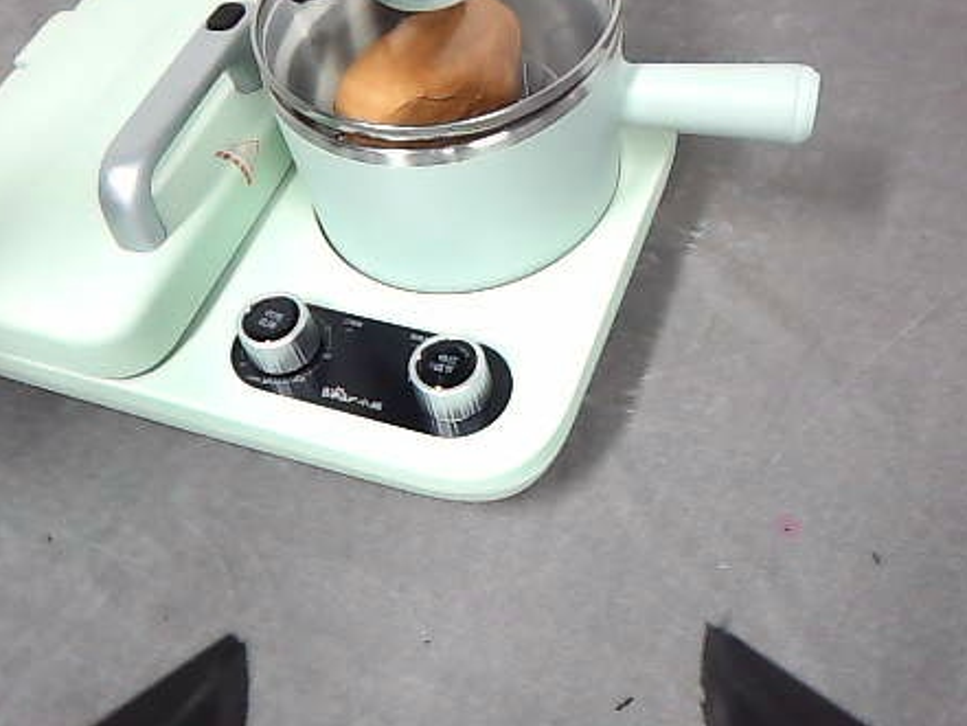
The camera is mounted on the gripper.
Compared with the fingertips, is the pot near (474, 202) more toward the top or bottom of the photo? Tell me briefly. The pot near (474, 202) is nearer the top of the photo than the fingertips.
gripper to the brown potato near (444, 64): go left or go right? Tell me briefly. left
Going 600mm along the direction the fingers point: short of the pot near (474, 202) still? no
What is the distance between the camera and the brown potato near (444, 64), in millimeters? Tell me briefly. Roughly 419mm.
